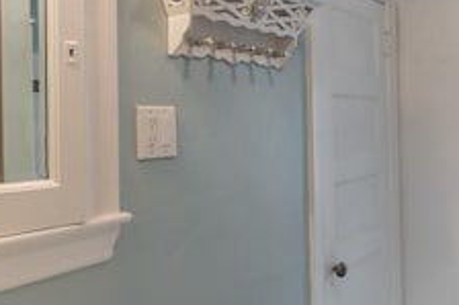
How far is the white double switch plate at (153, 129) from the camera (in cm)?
128.3
